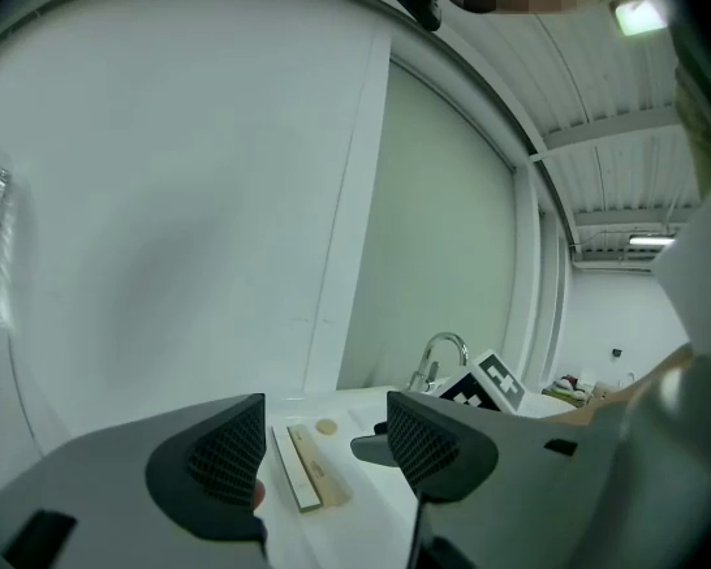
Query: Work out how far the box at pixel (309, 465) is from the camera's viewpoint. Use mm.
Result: 261
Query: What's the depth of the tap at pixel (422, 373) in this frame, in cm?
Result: 57.5
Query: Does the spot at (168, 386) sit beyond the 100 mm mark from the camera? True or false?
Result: true
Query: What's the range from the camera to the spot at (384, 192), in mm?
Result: 751
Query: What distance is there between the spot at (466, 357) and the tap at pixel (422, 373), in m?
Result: 0.159
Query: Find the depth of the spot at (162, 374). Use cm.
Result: 28.9
